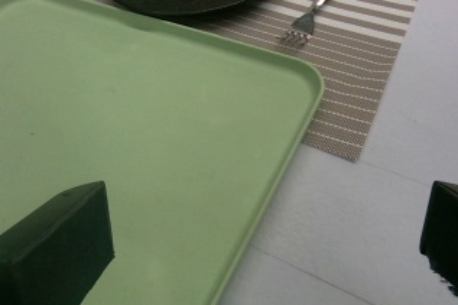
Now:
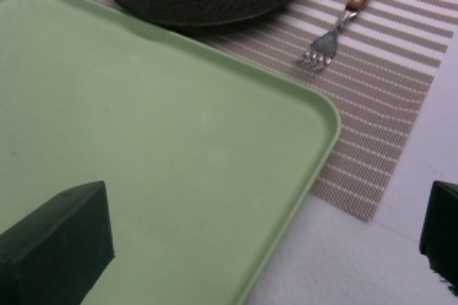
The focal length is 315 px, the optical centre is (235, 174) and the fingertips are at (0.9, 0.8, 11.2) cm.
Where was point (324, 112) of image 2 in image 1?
[309, 77]
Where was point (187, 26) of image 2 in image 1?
[179, 15]
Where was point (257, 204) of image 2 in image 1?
[257, 155]
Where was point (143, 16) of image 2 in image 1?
[139, 10]
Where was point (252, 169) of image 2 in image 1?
[249, 128]
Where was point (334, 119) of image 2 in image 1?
[317, 81]
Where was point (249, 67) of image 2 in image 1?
[239, 44]
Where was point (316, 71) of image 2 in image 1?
[298, 46]
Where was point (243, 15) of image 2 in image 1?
[229, 2]
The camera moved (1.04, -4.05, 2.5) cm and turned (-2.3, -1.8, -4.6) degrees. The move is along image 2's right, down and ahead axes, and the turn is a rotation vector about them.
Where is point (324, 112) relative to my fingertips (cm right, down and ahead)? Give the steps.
Same point in image 1: (309, 77)
Lens distortion: small
Without the rotation = (309, 77) rotated by (2.3, 1.8, 4.6) degrees = (329, 69)
Shift in y = 69 − 112 = -43 px
Pixels from centre = 69 − 174 = -105 px
Depth = (focal length × move down − pixels from centre × move ahead) ÷ shift = (315 × (-4.05) − (-105) × 2.5) ÷ (-43) = (-1275.75 − (-262.5)) ÷ (-43) = -1013.25 ÷ (-43) = 23.6 cm
Right of the camera = (x − centre x) × depth ÷ focal length = (324 − 235) × 23.6 ÷ 315 = 6.7 cm
Down from the camera = (y − centre y) × depth ÷ focal length = (112 − 174) × 23.6 ÷ 315 = -4.6 cm
From the fingertips = (right, down, depth) − fingertips = (6.7, -4.6, 23.6) − (0.9, 0.8, 11.2) = (5.8, -5.4, 12.4) cm
Between the fingers? no
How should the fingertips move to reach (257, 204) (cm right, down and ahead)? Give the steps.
Same point in image 1: (257, 155)
Lens distortion: small
Without the rotation = (257, 155) rotated by (2.3, 1.8, 4.6) degrees = (269, 144)
Shift in y = 144 − 204 = -60 px
Pixels from centre = 144 − 174 = -30 px
Depth = (focal length × move down − pixels from centre × move ahead) ÷ shift = (315 × (-4.05) − (-30) × 2.5) ÷ (-60) = (-1275.75 − (-75)) ÷ (-60) = -1200.75 ÷ (-60) = 20.0 cm
Right of the camera = (x − centre x) × depth ÷ focal length = (257 − 235) × 20.0 ÷ 315 = 1.4 cm
Down from the camera = (y − centre y) × depth ÷ focal length = (204 − 174) × 20.0 ÷ 315 = 1.9 cm
From the fingertips = (right, down, depth) − fingertips = (1.4, 1.9, 20.0) − (0.9, 0.8, 11.2) = (0.5, 1.1, 8.8) cm
Between the fingers? no
